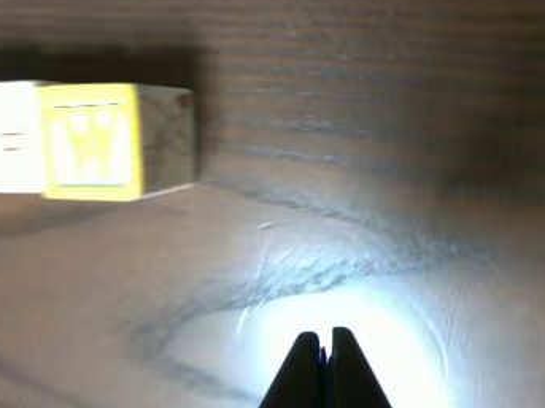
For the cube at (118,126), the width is 4 cm.
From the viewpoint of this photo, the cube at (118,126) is 13 cm away.
